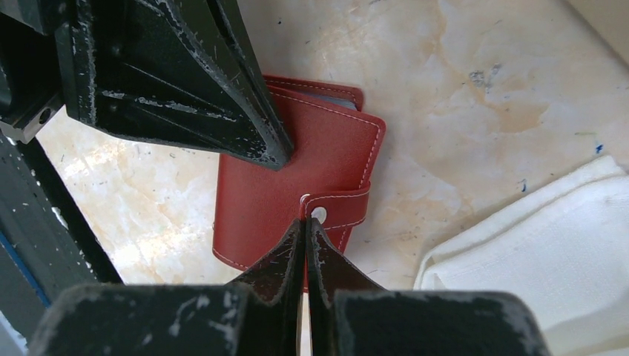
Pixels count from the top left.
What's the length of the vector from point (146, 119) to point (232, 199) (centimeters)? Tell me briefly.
Point (146, 119) and point (232, 199) are 6.1 cm apart.

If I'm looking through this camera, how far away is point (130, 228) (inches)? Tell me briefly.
From where the picture was taken, point (130, 228) is about 8.7 in away.

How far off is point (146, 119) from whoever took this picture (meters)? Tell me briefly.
The camera sees point (146, 119) at a depth of 0.133 m.

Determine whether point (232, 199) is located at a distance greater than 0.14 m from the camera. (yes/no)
Yes

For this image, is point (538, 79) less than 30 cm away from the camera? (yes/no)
Yes

